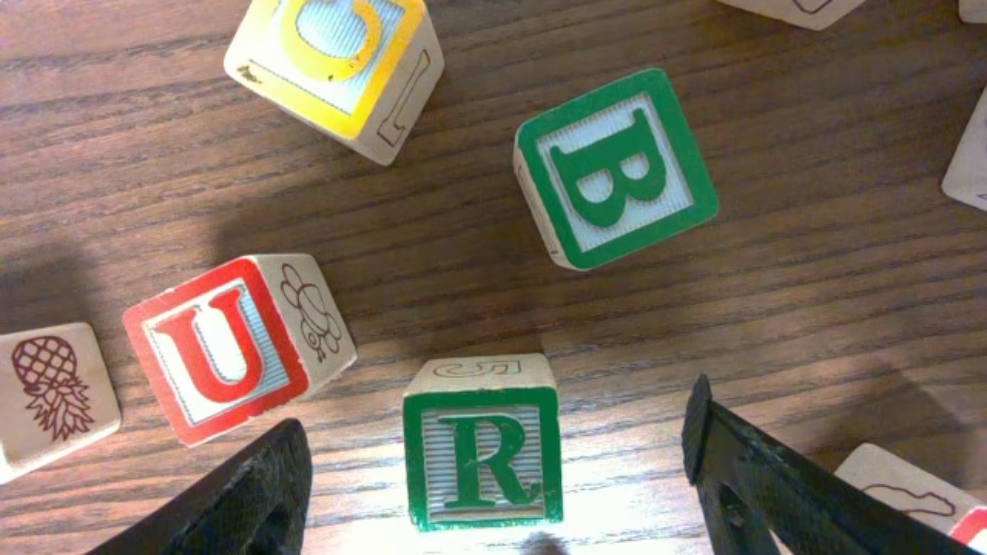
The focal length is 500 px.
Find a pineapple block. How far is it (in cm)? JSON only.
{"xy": [56, 396], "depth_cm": 11.3}
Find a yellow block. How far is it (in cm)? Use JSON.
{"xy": [335, 62], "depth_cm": 9.3}
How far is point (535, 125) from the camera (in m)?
0.093
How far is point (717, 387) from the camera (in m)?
0.124
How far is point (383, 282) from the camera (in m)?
0.125
